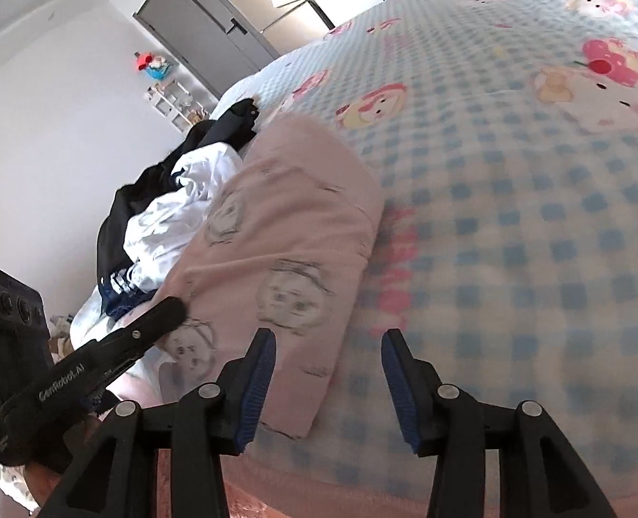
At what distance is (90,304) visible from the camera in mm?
658

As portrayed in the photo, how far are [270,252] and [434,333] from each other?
0.345 ft

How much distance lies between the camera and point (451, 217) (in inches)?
6.96

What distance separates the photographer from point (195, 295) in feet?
0.564

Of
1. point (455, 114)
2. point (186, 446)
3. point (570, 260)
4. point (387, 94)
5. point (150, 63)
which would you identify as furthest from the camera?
point (150, 63)

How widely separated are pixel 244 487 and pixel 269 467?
30 mm

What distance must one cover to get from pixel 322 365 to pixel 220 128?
577mm

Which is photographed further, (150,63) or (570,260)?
(150,63)

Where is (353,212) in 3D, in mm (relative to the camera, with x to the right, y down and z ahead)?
(23, -30, 187)

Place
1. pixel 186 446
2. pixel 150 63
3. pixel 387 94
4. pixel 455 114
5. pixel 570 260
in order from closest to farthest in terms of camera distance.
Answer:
pixel 186 446
pixel 570 260
pixel 455 114
pixel 387 94
pixel 150 63

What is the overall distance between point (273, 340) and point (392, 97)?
0.351 meters

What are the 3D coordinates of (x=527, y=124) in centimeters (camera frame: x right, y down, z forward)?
(16.9, -11.1, 17.4)

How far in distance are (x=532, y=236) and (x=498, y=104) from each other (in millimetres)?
160

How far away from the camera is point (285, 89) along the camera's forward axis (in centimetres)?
74.7

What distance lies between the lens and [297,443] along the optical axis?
15.1 cm

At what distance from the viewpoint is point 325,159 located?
0.628 ft

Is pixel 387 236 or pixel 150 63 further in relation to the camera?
pixel 150 63

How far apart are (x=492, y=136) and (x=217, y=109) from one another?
1.395 metres

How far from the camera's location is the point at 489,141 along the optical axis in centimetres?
18.8

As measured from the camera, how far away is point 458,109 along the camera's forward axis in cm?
23.6

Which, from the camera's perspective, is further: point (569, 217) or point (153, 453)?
point (569, 217)

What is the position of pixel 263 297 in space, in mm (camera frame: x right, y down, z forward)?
(-32, 23, 168)

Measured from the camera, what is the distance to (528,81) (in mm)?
199
